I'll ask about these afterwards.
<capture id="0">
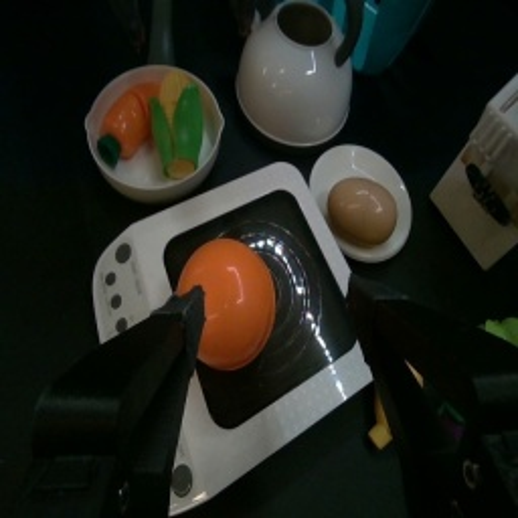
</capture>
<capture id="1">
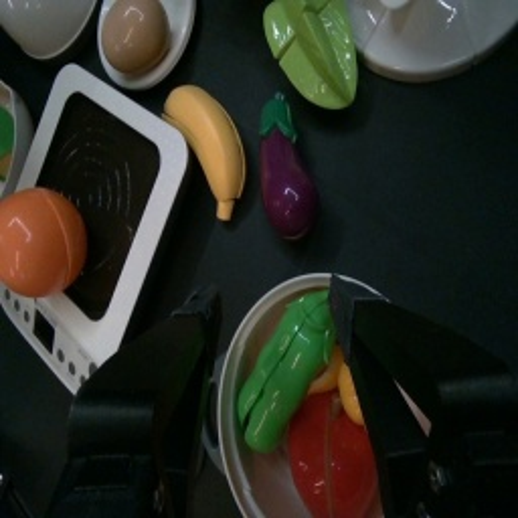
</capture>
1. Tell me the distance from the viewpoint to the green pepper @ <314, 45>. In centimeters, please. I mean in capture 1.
21 cm
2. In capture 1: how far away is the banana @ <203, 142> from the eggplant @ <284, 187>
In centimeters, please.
7 cm
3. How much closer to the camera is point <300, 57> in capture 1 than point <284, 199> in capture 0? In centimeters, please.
7 cm
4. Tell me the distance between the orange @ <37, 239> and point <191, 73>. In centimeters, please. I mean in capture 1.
16 cm
